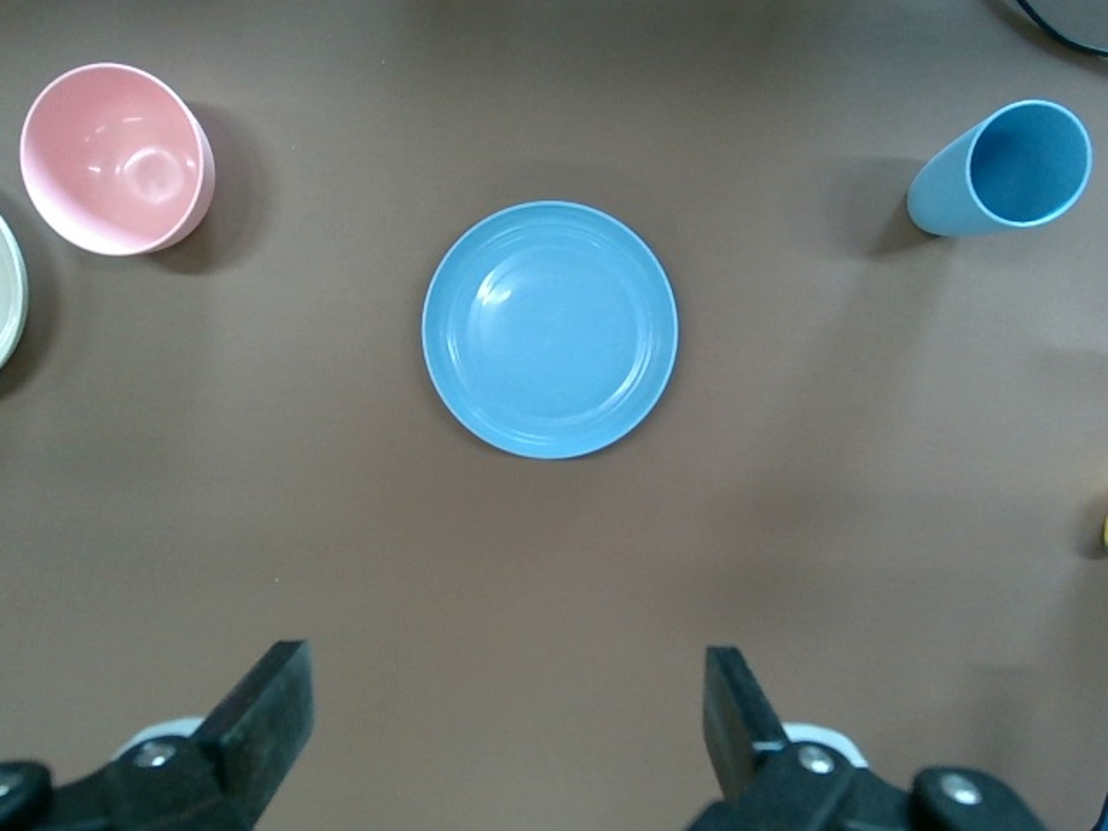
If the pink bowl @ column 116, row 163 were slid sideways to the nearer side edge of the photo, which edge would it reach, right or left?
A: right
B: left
B
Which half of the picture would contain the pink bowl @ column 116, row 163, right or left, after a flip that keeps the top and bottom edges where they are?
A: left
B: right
B
